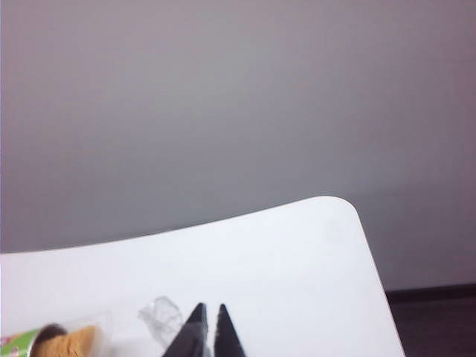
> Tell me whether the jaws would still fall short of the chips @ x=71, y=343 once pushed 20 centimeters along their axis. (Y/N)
N.
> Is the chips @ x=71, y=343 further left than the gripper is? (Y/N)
Y.
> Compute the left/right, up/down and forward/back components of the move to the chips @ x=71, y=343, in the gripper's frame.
Left: 15.9 centimeters, then down: 22.6 centimeters, then forward: 12.9 centimeters.
